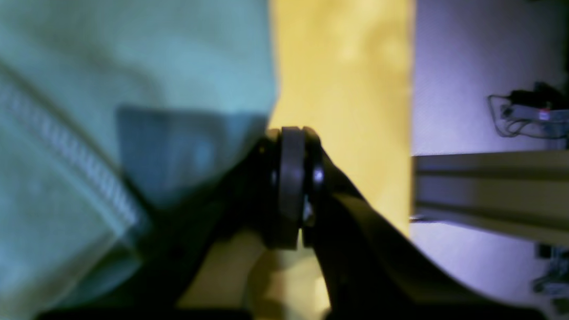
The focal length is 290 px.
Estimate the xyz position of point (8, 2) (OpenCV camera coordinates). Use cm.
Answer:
(-10.2, -5.8, 10.5)

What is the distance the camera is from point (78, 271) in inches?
4.33

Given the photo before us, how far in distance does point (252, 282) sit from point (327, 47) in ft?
0.413

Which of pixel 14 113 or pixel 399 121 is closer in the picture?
pixel 14 113

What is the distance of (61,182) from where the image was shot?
107 mm

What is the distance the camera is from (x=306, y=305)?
142 millimetres

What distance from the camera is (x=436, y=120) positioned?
108.4 cm

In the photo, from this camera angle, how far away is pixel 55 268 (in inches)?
4.22

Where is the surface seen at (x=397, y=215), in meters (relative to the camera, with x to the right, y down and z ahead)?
(0.066, 0.033, 0.166)

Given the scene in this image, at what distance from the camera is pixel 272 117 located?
0.463 feet

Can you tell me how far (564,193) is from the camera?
0.168 m

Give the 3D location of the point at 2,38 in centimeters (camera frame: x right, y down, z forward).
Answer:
(-10.3, -4.4, 10.4)

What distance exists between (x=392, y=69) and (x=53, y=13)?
16.4 cm

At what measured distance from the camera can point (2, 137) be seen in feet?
0.334

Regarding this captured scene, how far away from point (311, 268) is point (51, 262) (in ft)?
0.359

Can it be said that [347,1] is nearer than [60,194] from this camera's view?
No

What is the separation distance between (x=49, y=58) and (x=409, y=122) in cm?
17.7

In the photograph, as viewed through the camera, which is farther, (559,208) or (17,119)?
(559,208)

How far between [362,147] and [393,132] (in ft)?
0.079

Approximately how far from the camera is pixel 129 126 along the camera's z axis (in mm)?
116

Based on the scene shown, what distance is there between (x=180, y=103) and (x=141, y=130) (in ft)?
0.065
